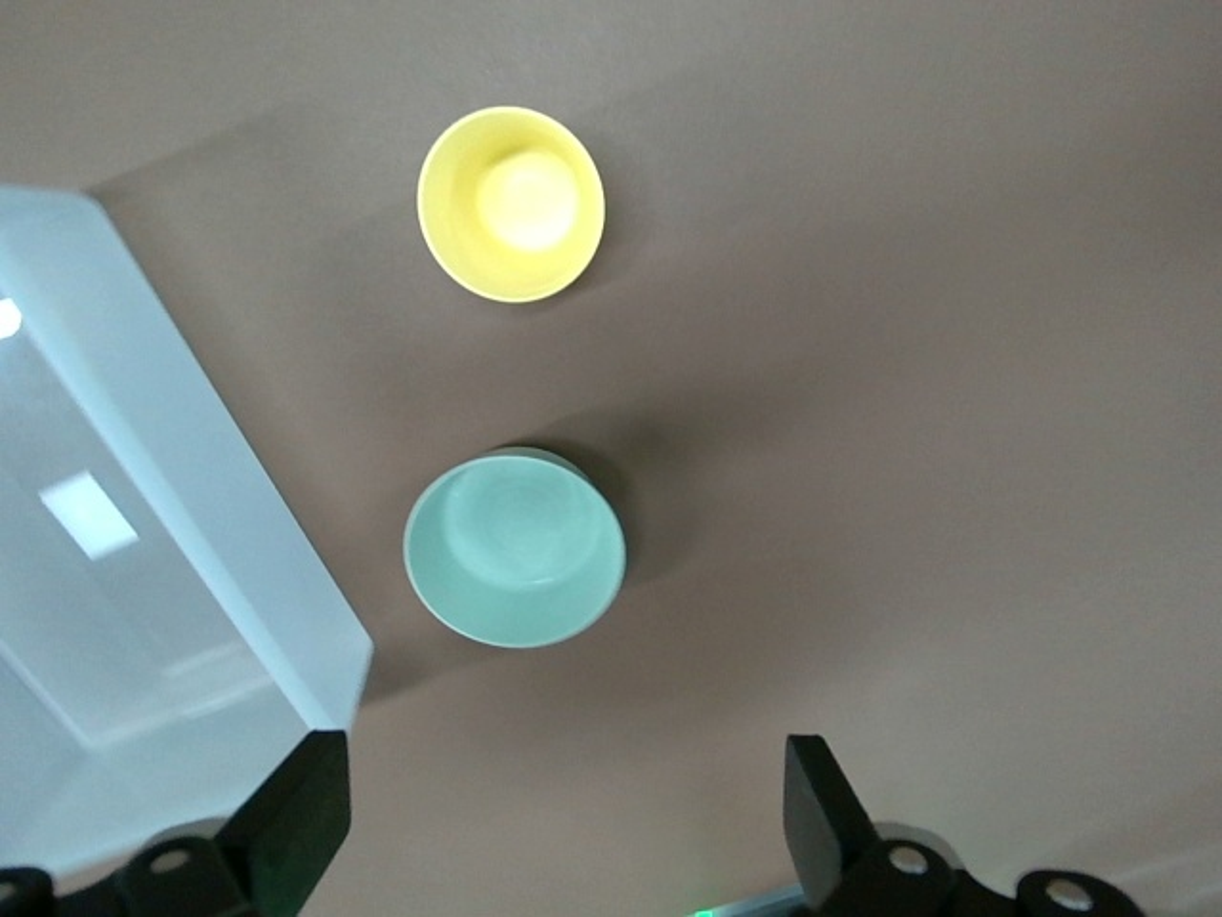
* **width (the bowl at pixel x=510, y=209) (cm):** 8
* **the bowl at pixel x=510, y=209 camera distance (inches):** 15
